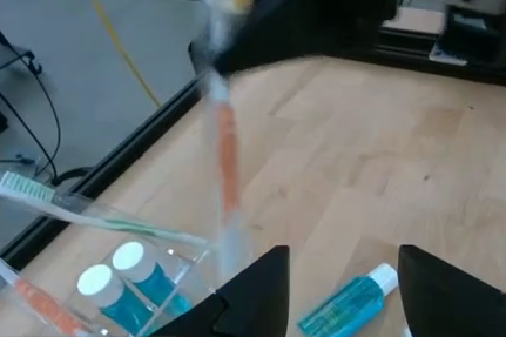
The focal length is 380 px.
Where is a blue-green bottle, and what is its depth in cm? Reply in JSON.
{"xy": [355, 304], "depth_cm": 29.8}
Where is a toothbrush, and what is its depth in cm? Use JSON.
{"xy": [18, 188], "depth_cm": 22.6}
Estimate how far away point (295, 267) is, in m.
0.35
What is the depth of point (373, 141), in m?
0.44
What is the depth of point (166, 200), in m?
0.42
